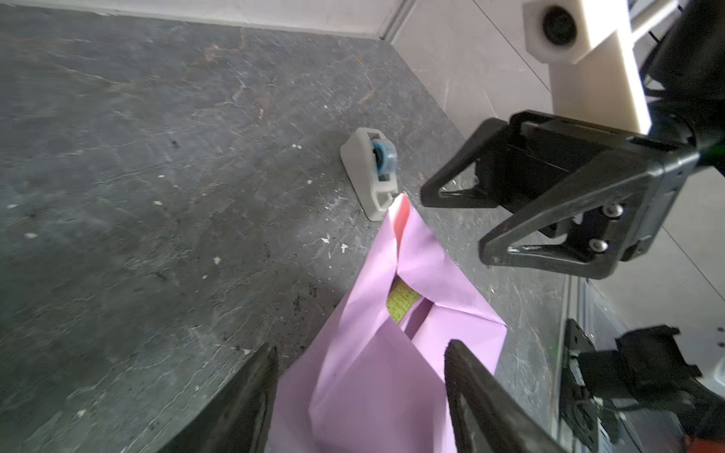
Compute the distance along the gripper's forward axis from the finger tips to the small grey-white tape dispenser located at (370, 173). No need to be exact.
10 in
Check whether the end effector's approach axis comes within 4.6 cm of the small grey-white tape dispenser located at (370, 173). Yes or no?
Yes
